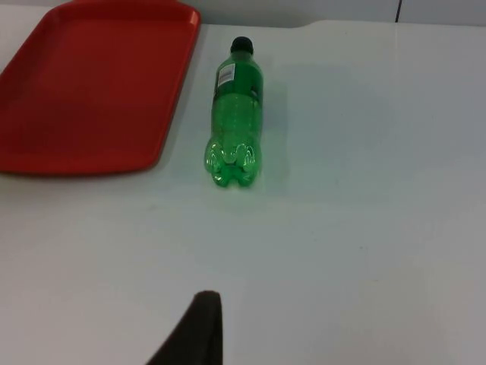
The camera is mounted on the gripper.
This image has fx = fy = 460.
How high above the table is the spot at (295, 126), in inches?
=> approximately 0.0 inches
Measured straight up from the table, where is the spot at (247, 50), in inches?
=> approximately 1.5 inches
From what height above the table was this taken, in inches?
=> approximately 15.1 inches
